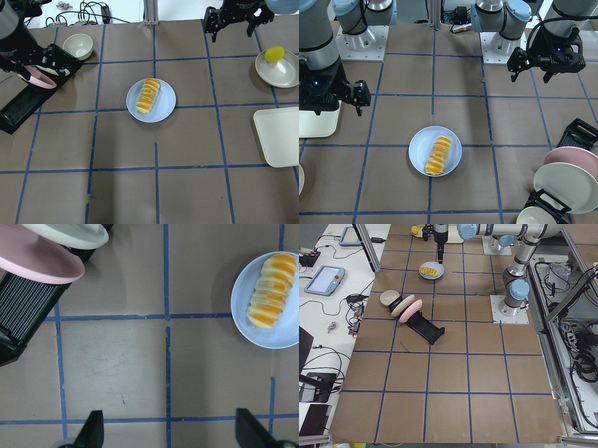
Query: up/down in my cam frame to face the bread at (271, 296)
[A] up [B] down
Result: A
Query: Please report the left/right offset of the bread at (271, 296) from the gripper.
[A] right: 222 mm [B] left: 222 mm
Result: A
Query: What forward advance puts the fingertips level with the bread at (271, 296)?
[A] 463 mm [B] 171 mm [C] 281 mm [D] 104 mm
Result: C
